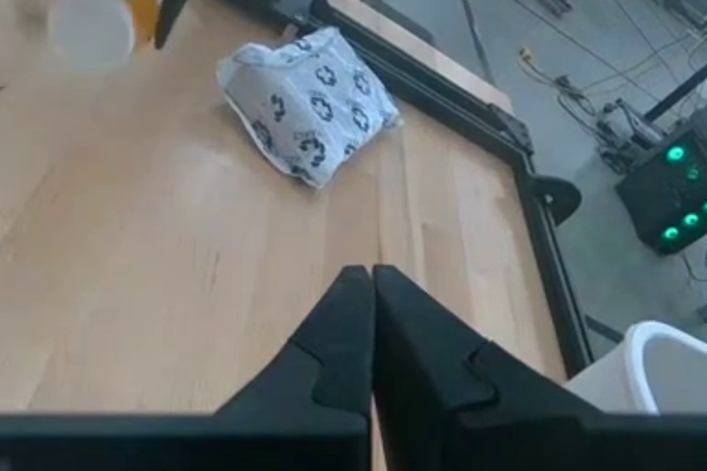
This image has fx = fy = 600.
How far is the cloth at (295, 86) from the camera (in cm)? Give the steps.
True size ≈ 11.4 cm
Edges: (260, 44), (353, 156)
Size in the image = √((353 - 260)² + (156 - 44)²) = 146 px
Distance = focal length · true size / size in the image = 600 · 11.4 / 146 = 46.8 cm
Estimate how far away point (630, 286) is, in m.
2.834
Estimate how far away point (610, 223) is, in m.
3.178
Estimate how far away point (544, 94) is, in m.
3.983
